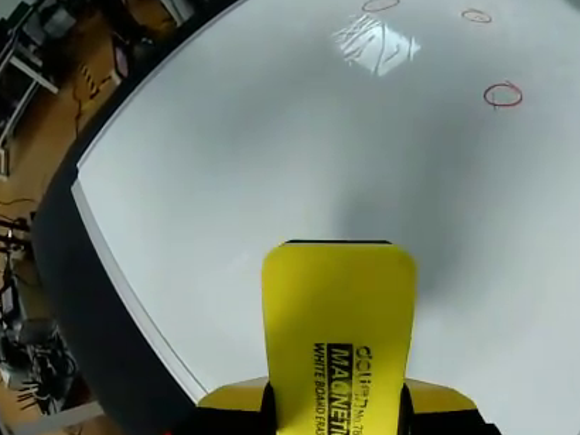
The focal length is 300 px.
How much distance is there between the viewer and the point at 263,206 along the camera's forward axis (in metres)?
0.221

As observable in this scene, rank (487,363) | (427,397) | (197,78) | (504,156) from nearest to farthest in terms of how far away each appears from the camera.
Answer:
(427,397) → (487,363) → (504,156) → (197,78)

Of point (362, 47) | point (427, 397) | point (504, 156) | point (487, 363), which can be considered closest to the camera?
point (427, 397)

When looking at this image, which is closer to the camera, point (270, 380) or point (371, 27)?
point (270, 380)

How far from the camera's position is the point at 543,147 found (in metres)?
0.173

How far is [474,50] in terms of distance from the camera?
0.209m

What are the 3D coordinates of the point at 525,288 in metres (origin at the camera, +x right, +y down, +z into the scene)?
(0.162, 0.046, 0.155)

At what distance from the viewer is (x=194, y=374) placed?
0.206 meters

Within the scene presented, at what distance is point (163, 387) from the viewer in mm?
211

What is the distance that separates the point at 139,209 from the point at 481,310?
0.294m

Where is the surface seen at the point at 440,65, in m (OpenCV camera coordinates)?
(0.124, -0.139, 0.213)

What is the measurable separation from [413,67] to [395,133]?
0.243ft

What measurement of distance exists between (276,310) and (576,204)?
0.242 metres

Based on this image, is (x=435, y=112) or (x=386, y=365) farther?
(x=435, y=112)

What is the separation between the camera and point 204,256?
225mm

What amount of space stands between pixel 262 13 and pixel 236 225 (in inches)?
9.80

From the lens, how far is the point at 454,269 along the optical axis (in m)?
0.174

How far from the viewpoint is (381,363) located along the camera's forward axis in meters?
0.081

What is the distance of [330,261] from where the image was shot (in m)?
0.088

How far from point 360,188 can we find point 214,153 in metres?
0.126

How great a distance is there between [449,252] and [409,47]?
7.40 inches

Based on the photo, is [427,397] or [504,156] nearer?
[427,397]

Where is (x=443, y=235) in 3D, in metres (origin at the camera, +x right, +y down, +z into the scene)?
(0.103, 0.010, 0.182)
